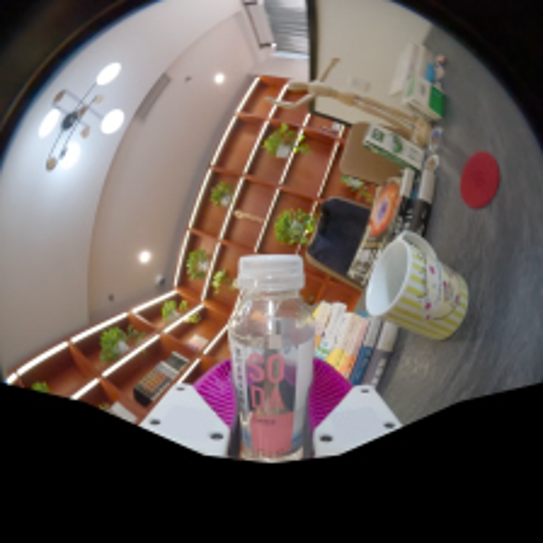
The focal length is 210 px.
camera to the pale bucket at 423,287 distance pls 0.14 m.
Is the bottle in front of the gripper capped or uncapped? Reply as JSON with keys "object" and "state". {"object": "bottle", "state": "capped"}
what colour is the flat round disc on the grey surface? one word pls Red
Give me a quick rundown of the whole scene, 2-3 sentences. Fisheye view of an indoor room, with a drink bottle right in front of the gripper and a grey surface on the right holding a bucket, a round disc, books and other small items. Behind it is a large lit shelving unit with green plants. A light fixture with several lamps hangs from the ceiling at the upper left.
